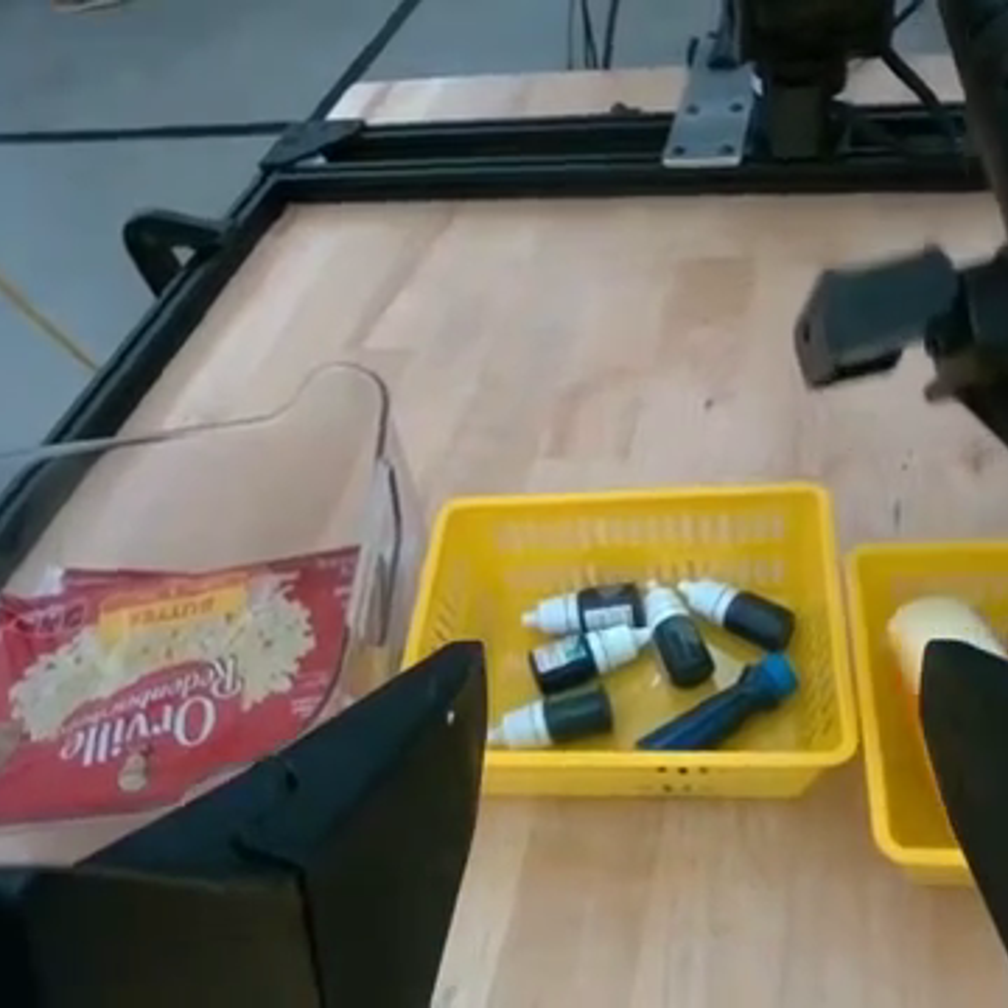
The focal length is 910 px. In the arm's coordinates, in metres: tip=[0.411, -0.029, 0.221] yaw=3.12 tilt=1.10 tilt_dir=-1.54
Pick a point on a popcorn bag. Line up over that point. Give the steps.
Popcorn bag: pixel (135, 698)
Where the gripper would land: below the image
Gap right in the image: about -0.212 m
Gap up in the image: about 0.119 m
Image right, in the arm's axes = (cos(yaw), sin(yaw)) = (cos(3.12), sin(3.12)) = (-1.000, 0.022)
Image up, in the arm's axes = (-sin(yaw), cos(yaw)) = (-0.022, -1.000)
Move = gap right * image right + gap up * image up = -0.212 * (-1.000, 0.022) + 0.119 * (-0.022, -1.000) = (0.209, -0.124) m
Target = tip + move = (0.411, -0.029) + (0.209, -0.124) = (0.620, -0.153) m
Distance to move = sqrt(0.209^2 + (-0.124)^2) = 0.243 m
Lined up before the move (within 0.02 m)? 0.243 >= 0.02, so no
